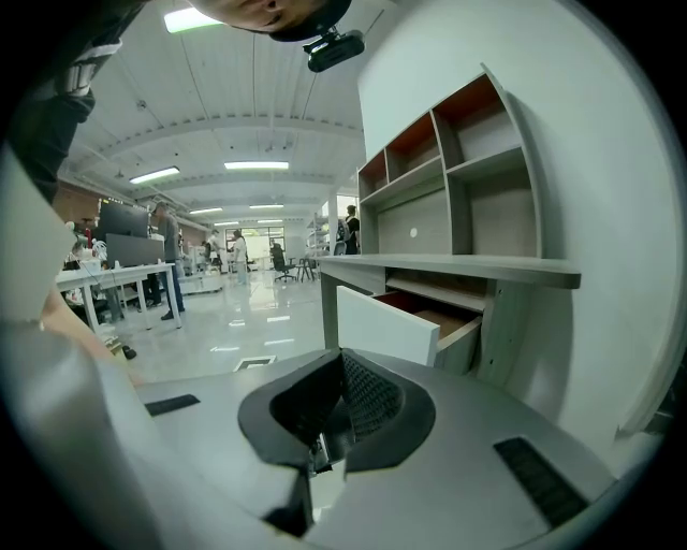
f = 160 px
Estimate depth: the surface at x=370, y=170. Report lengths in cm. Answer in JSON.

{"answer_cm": 87.9}

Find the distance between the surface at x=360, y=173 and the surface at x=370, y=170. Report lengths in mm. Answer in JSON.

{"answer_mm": 74}

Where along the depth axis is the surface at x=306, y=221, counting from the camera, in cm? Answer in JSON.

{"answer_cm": 445.2}

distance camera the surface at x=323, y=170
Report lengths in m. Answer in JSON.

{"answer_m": 3.502}

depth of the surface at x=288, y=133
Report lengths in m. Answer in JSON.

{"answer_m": 2.146}

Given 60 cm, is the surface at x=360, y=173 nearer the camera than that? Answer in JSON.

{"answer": false}

